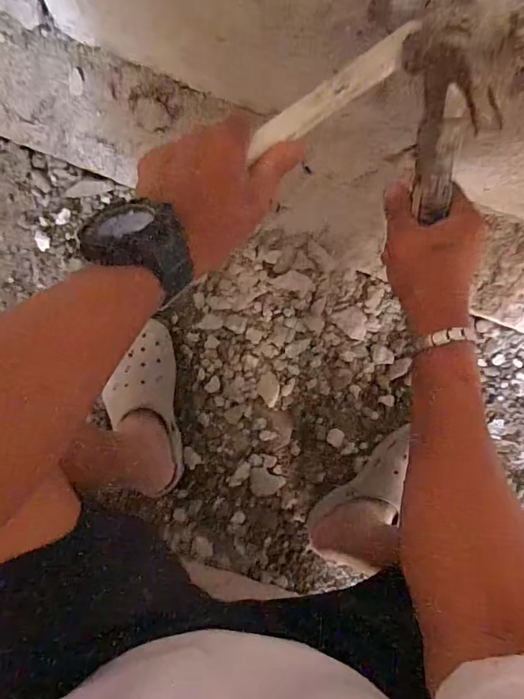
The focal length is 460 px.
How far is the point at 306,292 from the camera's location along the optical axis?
630mm

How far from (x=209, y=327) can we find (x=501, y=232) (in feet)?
1.295

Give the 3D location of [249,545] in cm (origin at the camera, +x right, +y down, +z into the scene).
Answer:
(-1.9, 29.3, 66.5)

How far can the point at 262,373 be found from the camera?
649 mm

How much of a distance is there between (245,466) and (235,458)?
0.77 inches

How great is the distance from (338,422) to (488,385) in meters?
0.232

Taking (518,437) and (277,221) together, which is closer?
(277,221)

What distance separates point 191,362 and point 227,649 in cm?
41.4

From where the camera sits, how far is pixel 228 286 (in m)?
0.633

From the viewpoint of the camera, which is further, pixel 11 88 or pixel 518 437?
pixel 518 437

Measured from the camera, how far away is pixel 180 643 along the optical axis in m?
0.285

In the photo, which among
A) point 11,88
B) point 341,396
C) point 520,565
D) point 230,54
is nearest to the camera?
point 520,565

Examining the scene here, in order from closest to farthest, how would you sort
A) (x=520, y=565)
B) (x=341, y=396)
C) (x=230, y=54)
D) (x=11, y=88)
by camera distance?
1. (x=520, y=565)
2. (x=230, y=54)
3. (x=11, y=88)
4. (x=341, y=396)

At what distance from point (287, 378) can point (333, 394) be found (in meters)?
0.076

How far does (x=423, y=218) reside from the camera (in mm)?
334

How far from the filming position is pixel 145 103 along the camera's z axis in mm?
551

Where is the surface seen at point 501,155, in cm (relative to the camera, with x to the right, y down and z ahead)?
(23.8, -19.1, 46.5)

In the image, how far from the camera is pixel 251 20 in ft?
1.329

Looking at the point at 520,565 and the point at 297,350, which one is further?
the point at 297,350

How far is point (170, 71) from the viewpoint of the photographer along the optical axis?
0.538m

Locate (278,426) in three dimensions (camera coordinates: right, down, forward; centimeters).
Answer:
(2.4, 11.2, 65.8)

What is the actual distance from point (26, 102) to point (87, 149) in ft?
0.247

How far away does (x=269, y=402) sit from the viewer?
651 mm
